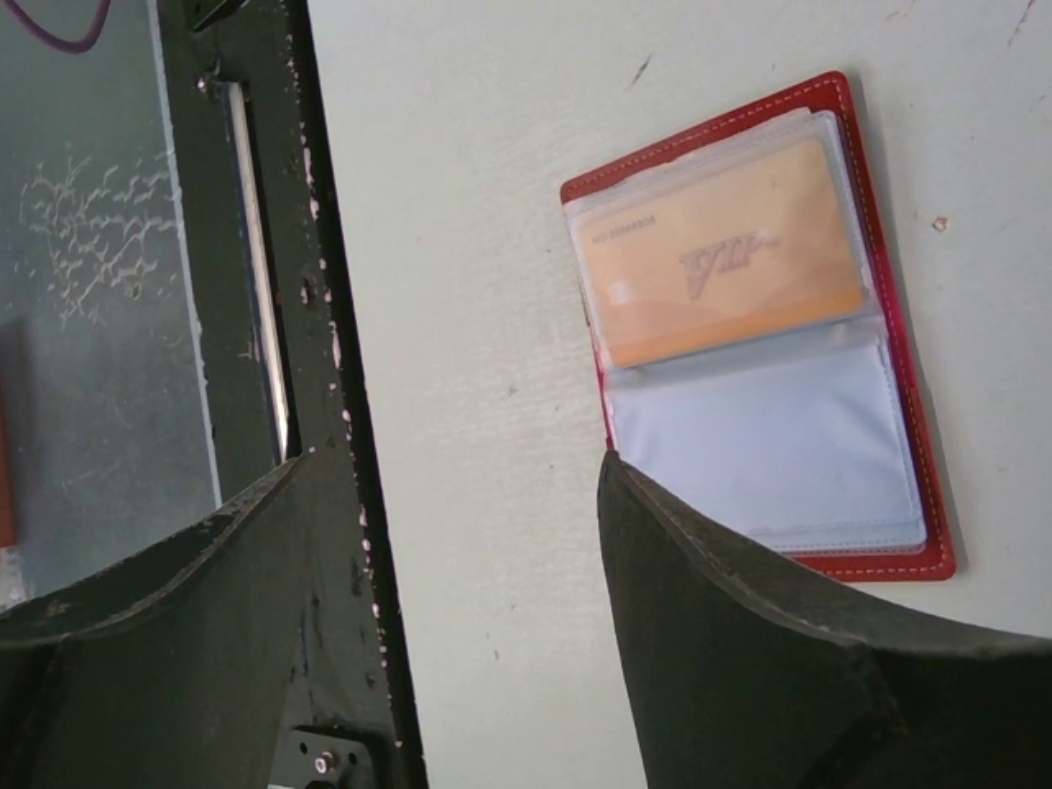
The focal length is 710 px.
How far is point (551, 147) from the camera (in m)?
0.29
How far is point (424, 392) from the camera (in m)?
0.34
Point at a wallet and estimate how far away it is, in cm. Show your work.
Pixel: (763, 415)
Edge pixels: (602, 384), (905, 322)
Size in the image = √((905 − 602)² + (384 − 322)²) = 309 px
True size ≈ 10.0 cm
Depth = focal length × true size / size in the image = 710 × 10.0 / 309 = 23.0 cm
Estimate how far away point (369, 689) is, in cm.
36.6
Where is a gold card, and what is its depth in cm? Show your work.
Pixel: (720, 262)
Edge pixels: (591, 297), (843, 222)
Size in the image = √((843 − 591)² + (297 − 222)²) = 263 px
True size ≈ 8.7 cm
Depth = focal length × true size / size in the image = 710 × 8.7 / 263 = 23.5 cm
